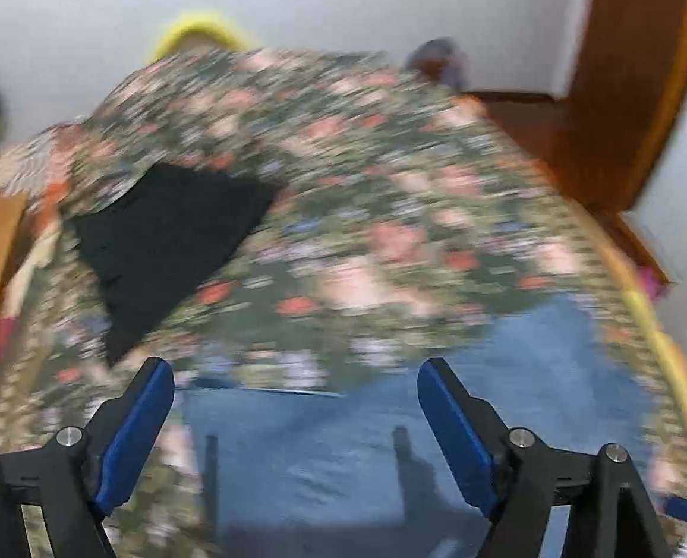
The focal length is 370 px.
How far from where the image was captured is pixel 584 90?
1.643 metres

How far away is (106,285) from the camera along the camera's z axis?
357 millimetres

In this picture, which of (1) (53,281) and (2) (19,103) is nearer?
(1) (53,281)

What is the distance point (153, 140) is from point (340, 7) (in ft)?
3.820

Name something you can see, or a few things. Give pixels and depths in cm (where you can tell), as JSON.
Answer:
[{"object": "blue jeans", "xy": [413, 478]}, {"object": "black garment", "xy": [170, 246], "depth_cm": 39.8}]

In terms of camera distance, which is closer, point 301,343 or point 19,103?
point 301,343

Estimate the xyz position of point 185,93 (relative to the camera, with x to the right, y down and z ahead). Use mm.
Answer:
(-265, -323, 528)

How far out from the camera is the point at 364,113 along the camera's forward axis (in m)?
0.545

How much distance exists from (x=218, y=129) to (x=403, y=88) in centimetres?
33.0

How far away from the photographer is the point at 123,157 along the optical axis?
0.487m

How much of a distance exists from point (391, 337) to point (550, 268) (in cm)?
22.8

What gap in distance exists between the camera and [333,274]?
0.314 m

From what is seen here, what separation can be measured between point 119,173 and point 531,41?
216.4 centimetres

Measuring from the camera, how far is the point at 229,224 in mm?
388

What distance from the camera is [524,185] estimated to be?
449 mm

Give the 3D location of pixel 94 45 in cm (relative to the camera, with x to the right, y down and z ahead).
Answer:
(-92.2, -90.3, 93.5)

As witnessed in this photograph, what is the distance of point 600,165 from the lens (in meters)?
1.531

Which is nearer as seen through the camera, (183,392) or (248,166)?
(183,392)
